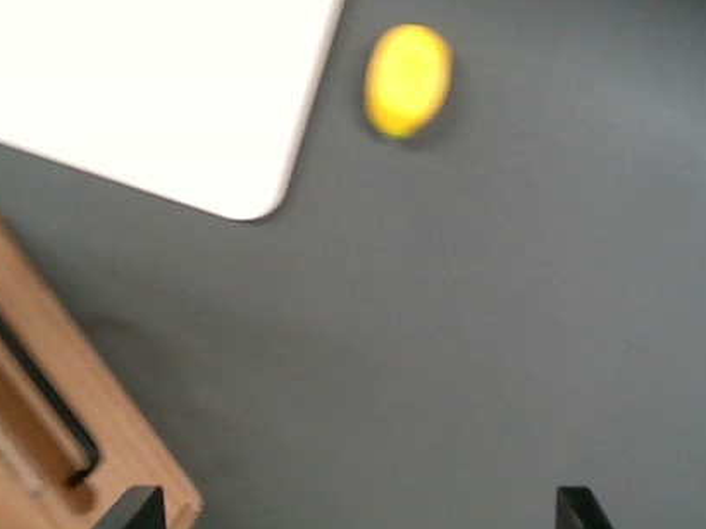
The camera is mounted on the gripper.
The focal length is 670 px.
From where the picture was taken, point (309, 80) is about 0.54 metres away.
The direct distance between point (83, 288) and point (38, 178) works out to 0.10 metres.
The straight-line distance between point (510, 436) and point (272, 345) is 0.23 metres.
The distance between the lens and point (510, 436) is 0.58 metres.
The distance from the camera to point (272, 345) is 0.59 metres.
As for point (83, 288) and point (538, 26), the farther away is point (83, 288).
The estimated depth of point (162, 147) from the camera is 0.56 metres.
